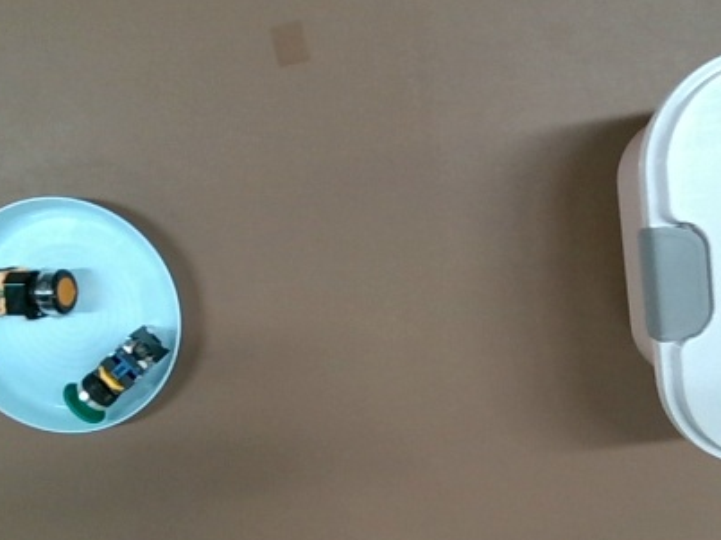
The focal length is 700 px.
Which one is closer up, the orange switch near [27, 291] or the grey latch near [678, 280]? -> grey latch
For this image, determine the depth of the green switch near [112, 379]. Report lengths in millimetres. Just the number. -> 518
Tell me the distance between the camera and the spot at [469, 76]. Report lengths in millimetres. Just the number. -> 522
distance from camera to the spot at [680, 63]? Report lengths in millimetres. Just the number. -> 512
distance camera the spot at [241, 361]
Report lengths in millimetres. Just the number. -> 554
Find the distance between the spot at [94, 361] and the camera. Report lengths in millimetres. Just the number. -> 557
